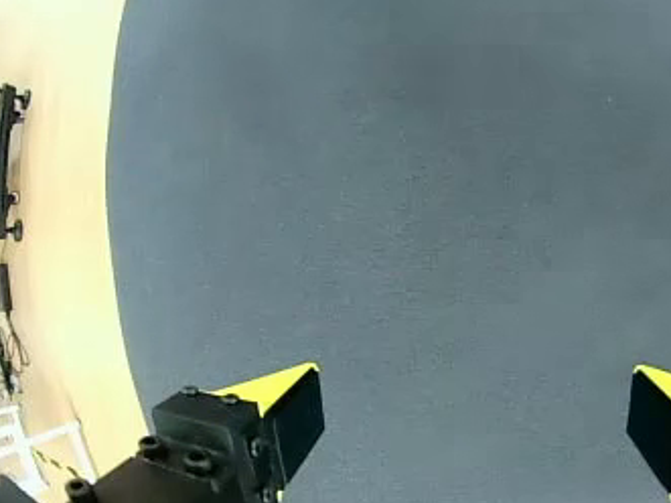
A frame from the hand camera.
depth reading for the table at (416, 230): 0.215 m.
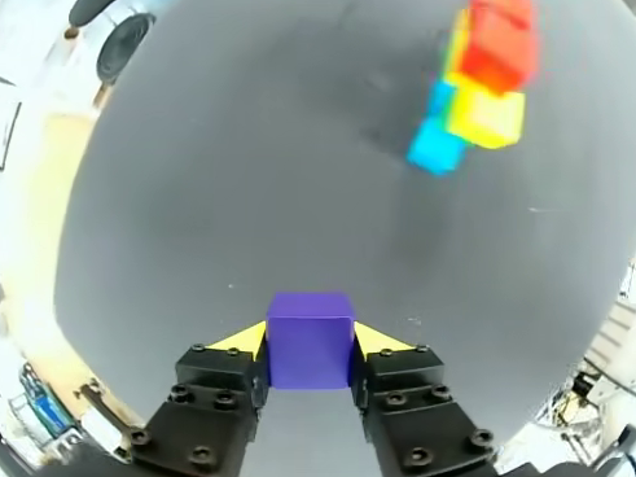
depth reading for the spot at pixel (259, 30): 0.199 m.
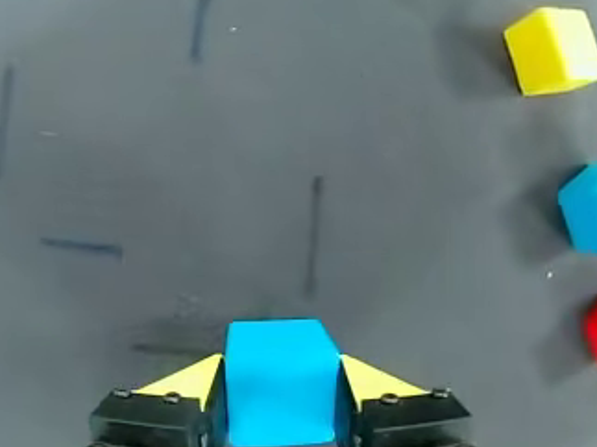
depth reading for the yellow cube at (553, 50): 0.114 m.
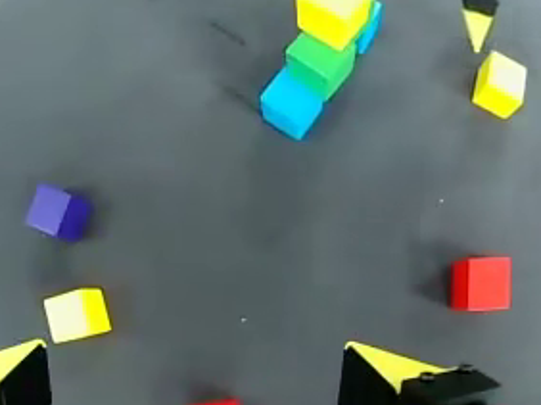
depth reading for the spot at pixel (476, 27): 0.211 m.
